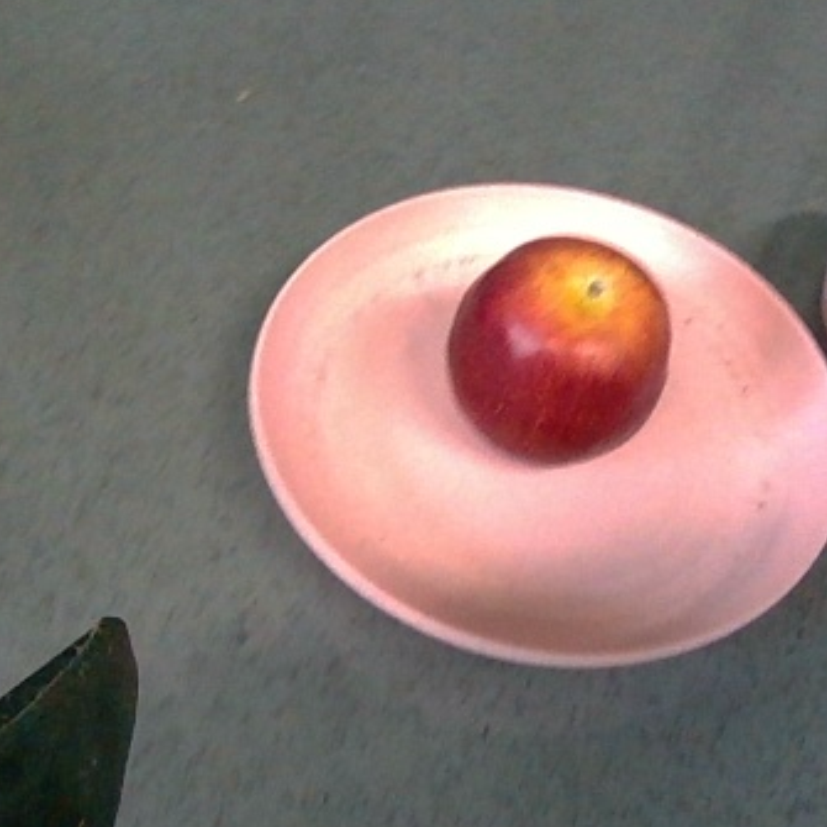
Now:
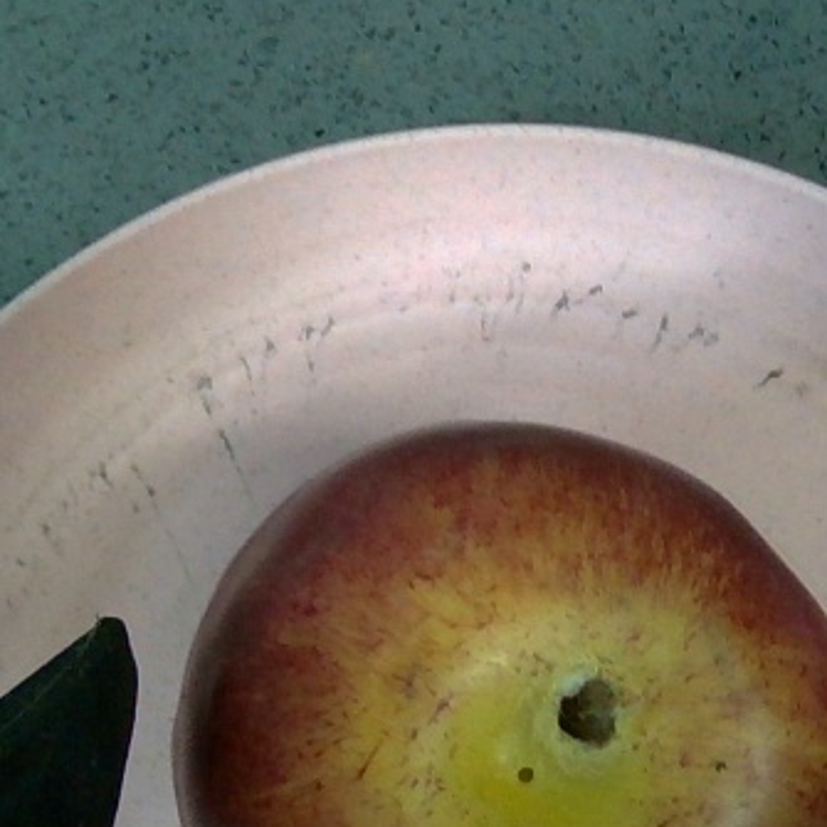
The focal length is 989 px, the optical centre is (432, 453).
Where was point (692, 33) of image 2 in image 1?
[626, 179]
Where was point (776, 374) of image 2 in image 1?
hidden
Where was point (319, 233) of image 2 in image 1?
[471, 222]
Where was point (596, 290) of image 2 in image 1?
hidden
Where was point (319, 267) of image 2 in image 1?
[469, 236]
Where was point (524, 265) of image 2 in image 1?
hidden
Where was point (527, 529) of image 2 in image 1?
[580, 250]
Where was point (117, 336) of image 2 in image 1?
[388, 247]
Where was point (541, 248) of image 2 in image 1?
hidden
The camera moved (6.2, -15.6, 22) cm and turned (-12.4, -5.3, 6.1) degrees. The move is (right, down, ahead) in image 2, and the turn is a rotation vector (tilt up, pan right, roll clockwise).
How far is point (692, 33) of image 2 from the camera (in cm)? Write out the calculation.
Same point in image 1: (626, 179)
Lens distortion: small
With the camera's turn undone = (626, 179) rotated by (12.4, 5.3, -6.1) degrees = (700, -107)
Disparity in y = -107 - 33 = -140 px
Pixels from centre = -107 - 453 = -560 px
Depth = (focal length * move down - pixels from centre * move ahead) / disparity = (989 * (-15.6) - (-560) * 22) / (-140) = (-15428.4 - (-12320)) / (-140) = -3108.4 / (-140) = 22.2 cm
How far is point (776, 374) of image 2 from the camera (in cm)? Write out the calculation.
Same point in image 1: hidden, so can't triangulate
Depth: about 18.0 cm
